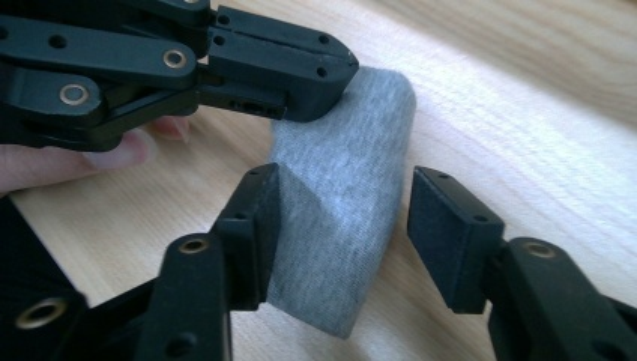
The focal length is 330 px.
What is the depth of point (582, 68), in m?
0.114
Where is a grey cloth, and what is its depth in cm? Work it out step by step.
Location: (337, 154)
Endpoints: (281, 190), (397, 209)
Span in pixels = sqrt((397 - 281)^2 + (209 - 190)^2) = 118 px
True span: about 3.1 cm
Depth = focal length * true span / span in pixels = 330 * 3.1 / 118 = 8.7 cm
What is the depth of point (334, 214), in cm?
8.2
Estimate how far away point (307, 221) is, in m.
0.084
